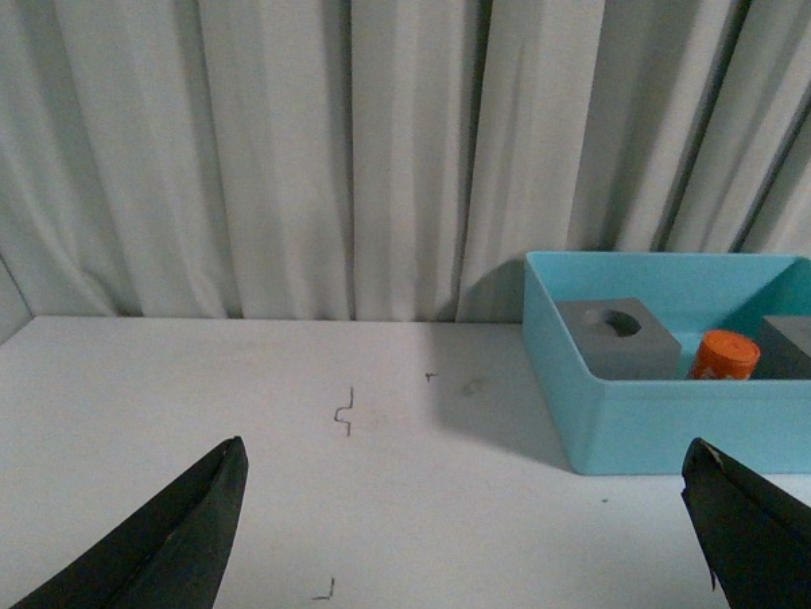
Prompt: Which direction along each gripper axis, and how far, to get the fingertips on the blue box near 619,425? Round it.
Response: 15 cm to the right, 20 cm down and 24 cm forward.

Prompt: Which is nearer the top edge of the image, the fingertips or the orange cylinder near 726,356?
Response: The orange cylinder near 726,356.

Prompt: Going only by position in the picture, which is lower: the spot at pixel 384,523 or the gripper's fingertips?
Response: The spot at pixel 384,523.

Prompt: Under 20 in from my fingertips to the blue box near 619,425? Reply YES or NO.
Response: YES.

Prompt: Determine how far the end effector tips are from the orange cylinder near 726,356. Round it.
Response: ~44 cm.

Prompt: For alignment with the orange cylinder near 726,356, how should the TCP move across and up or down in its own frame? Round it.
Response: 26 cm to the right and 17 cm down.

